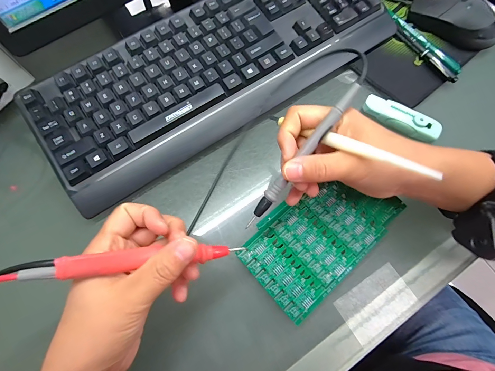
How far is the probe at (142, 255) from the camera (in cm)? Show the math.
Edge pixels: (18, 276), (244, 247)
Actual span ≈ 15.5 cm
Apparent span = √((244 − 18)² + (276 − 247)²) = 228 px
Focal length ≈ 270 px
Distance from the camera = focal length × actual span / apparent span = 270 × 15.5 / 228 = 18.4 cm
